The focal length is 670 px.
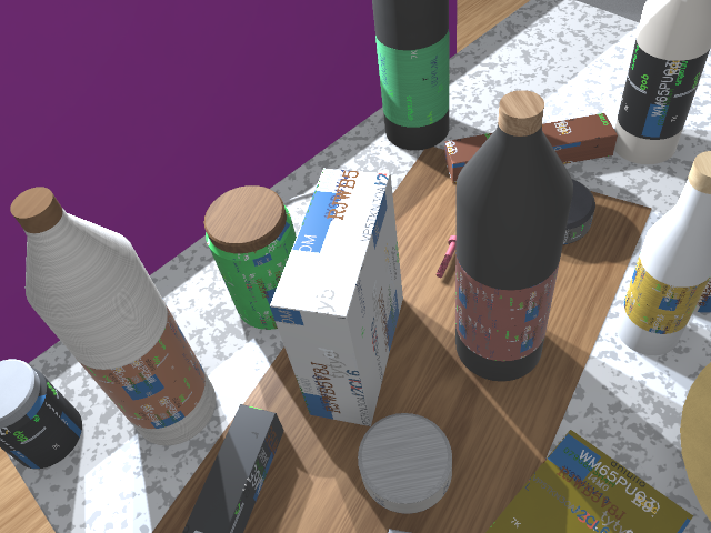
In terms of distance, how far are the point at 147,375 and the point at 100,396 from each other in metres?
0.178

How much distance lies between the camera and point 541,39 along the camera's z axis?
1024mm

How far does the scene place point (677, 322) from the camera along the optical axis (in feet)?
2.074

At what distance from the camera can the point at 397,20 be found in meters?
0.755

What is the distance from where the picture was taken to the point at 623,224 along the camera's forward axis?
2.572ft

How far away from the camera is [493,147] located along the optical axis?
485 millimetres

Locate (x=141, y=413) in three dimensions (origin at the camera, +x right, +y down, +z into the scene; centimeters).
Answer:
(-19.9, 13.7, 61.8)

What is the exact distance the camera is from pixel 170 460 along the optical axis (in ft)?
2.181

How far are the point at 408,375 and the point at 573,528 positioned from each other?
0.207 metres

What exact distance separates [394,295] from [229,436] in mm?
219

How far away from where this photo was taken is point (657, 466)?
0.610 metres

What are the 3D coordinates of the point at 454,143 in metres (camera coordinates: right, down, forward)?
(0.125, -0.155, 0.851)

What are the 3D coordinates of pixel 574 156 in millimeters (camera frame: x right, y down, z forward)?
(273, -138, 845)

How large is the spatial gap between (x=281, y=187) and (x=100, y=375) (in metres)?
0.399

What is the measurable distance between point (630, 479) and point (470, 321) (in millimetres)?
193

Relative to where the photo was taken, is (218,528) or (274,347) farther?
(274,347)

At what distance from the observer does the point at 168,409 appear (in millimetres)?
624

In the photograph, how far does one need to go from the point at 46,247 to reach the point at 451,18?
1.034 meters

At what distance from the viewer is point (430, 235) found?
80.7 cm
